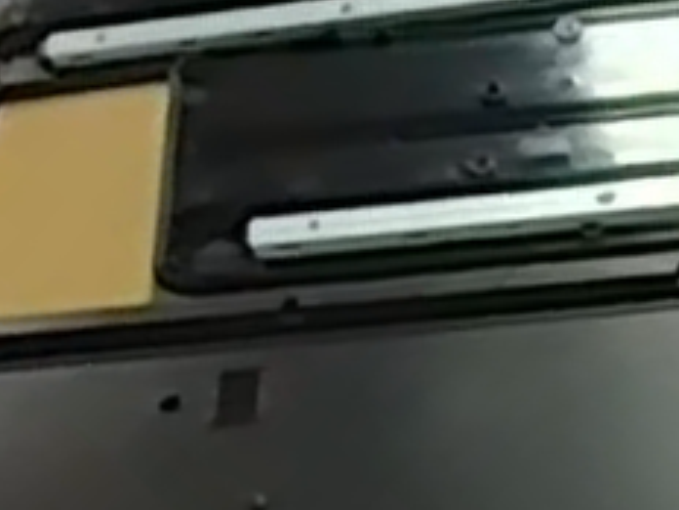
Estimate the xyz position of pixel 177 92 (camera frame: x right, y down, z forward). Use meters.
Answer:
(-0.050, -0.050, 0.655)

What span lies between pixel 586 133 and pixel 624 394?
0.349ft

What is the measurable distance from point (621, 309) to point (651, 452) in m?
0.050

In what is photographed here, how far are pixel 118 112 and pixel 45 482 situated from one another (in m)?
0.146

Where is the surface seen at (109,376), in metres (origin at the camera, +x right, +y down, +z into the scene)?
(-0.063, 0.033, 0.583)

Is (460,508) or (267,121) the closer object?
(460,508)

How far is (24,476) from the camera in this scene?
570mm

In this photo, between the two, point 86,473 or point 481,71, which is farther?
point 481,71

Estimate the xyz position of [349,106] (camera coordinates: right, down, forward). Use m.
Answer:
(0.003, -0.045, 0.640)

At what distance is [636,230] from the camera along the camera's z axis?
1.907ft

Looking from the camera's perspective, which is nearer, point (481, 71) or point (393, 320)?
point (393, 320)

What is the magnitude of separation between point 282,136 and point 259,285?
0.186 feet

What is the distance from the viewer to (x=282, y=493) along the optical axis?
0.544 metres

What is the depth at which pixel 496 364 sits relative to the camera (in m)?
0.558

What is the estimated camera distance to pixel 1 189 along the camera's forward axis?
26.02 inches

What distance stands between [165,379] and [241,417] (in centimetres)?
2.6

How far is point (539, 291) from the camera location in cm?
57.2

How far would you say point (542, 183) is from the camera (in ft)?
1.969

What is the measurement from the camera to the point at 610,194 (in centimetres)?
59.2

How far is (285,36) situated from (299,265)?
107 millimetres

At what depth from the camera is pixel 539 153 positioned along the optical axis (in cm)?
61.4
